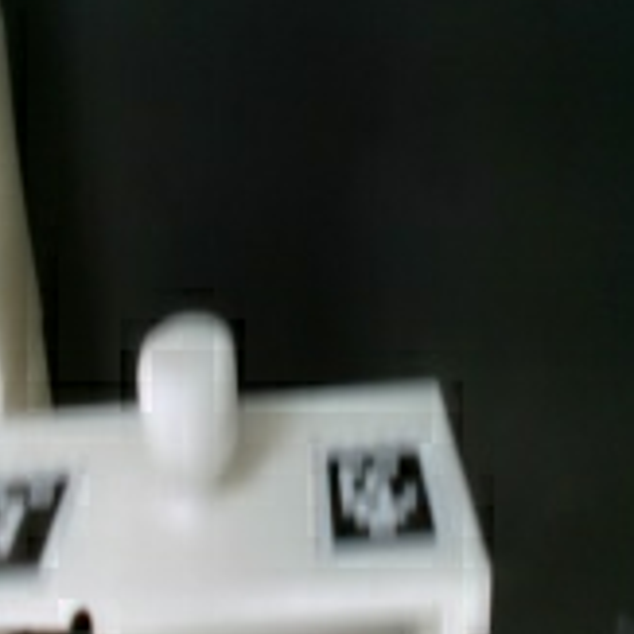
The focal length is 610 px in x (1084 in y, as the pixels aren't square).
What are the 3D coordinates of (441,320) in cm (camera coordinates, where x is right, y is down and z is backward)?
(4.0, 0.1, -19.9)

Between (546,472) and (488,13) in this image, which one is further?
(546,472)

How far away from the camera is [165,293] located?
19.4 centimetres

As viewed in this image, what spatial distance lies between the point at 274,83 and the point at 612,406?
0.421 feet

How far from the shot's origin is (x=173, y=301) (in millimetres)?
194

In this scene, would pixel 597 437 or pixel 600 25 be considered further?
pixel 597 437

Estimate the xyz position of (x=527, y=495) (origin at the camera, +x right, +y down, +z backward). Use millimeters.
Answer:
(73, 35, -215)

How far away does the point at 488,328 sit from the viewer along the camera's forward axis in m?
0.201

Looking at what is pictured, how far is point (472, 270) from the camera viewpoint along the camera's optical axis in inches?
7.71

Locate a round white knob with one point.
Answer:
[188, 414]

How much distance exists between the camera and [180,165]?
0.185 meters

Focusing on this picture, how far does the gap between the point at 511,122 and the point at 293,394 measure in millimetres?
83

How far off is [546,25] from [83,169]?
5.44 inches

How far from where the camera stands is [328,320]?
0.198 m

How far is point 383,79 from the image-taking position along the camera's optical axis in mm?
182

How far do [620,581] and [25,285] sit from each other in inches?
8.29

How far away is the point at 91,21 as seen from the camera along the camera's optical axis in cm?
17.5
